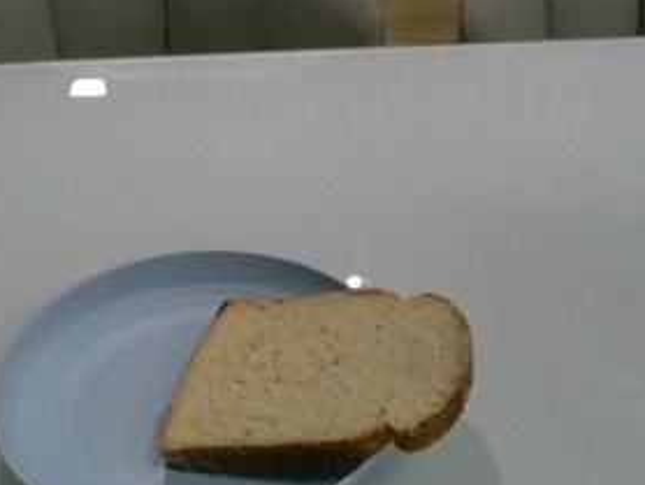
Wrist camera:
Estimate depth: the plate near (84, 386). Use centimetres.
46.7cm, roughly.
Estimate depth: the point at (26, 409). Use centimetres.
44.4cm, roughly.
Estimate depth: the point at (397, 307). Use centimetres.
45.9cm, roughly.
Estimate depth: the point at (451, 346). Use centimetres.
42.3cm, roughly.
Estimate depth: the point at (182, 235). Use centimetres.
59.9cm, roughly.
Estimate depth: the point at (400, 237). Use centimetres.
59.8cm, roughly.
